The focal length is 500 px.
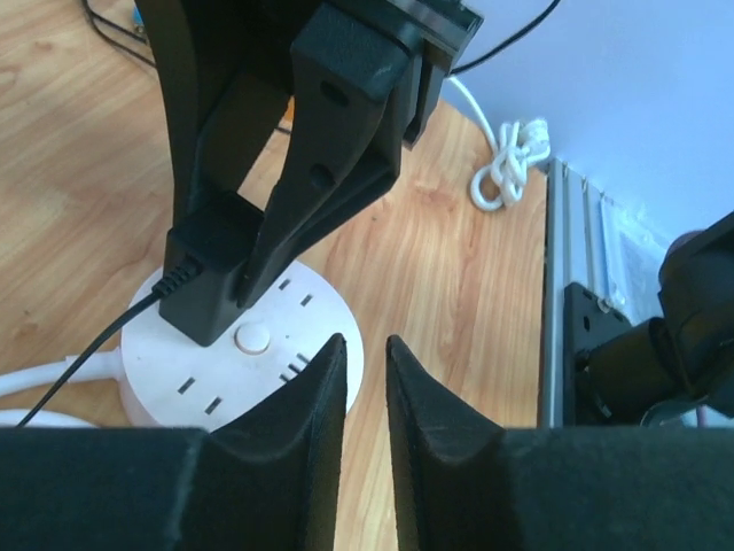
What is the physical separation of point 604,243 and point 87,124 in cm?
47.1

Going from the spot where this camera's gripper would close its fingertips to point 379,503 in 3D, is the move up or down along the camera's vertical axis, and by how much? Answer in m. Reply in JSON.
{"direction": "down", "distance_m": 0.087}

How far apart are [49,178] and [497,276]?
0.973 ft

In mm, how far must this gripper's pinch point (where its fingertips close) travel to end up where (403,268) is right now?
186

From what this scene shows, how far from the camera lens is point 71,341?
0.664ft

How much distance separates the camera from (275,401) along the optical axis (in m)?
0.09

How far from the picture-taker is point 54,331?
201 millimetres

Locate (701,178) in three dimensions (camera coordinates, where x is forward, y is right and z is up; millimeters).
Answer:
(556, 377, 109)

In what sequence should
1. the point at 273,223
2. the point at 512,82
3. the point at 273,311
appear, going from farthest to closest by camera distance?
the point at 512,82, the point at 273,311, the point at 273,223

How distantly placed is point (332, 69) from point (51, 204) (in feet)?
0.63

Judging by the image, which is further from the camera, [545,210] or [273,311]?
[545,210]

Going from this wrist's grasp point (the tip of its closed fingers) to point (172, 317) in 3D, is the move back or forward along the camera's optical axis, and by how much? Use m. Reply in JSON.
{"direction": "forward", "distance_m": 0.042}

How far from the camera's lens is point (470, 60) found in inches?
20.80

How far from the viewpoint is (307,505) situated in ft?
0.21

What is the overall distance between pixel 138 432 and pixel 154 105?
1.021 ft

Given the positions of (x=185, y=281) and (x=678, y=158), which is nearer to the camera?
(x=185, y=281)

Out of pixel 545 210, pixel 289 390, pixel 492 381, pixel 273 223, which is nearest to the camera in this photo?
pixel 289 390

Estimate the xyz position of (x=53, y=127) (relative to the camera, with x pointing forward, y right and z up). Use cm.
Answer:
(25.5, -16.3, 7.7)

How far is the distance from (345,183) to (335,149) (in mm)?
50

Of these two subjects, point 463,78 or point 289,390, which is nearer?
point 289,390

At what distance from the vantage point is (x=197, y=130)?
14.7 centimetres

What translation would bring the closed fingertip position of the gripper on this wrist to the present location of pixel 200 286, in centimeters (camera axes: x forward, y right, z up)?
(2.1, -5.6, 1.6)

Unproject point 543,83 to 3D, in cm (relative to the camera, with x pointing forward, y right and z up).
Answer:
(53.3, 18.9, 20.6)

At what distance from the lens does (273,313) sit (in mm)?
219

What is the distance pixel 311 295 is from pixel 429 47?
0.15 meters

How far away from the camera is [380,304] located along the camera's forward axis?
304 millimetres

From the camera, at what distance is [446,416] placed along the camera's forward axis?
8.5 cm
